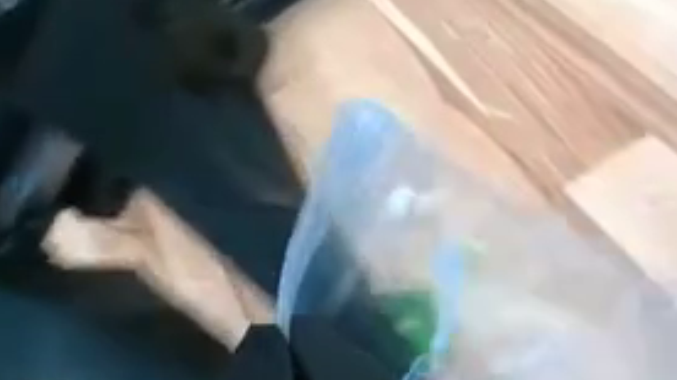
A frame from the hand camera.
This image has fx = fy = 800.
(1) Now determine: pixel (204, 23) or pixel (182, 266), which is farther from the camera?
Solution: pixel (182, 266)
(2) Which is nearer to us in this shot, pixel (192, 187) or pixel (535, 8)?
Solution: pixel (192, 187)
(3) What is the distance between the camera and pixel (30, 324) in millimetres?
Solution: 128
